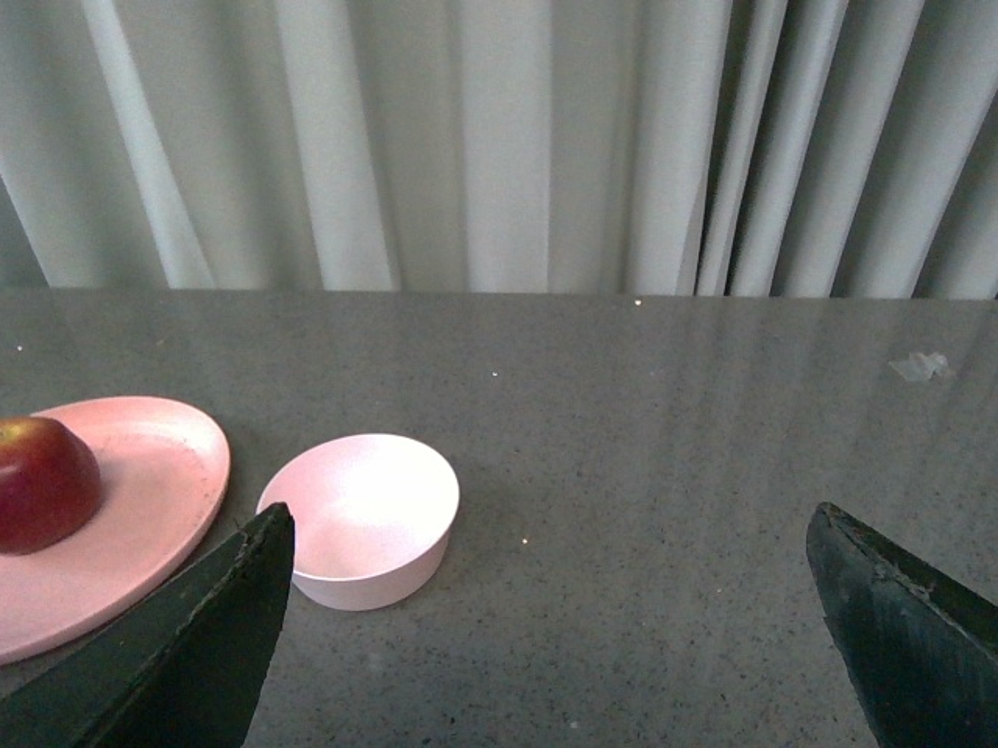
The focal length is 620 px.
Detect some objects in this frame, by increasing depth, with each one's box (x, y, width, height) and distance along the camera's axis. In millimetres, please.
red apple: [0, 416, 101, 139], 388 mm
pink bowl: [257, 433, 203, 178], 428 mm
pink plate: [0, 396, 229, 268], 475 mm
white curtain: [0, 0, 998, 299], 614 mm

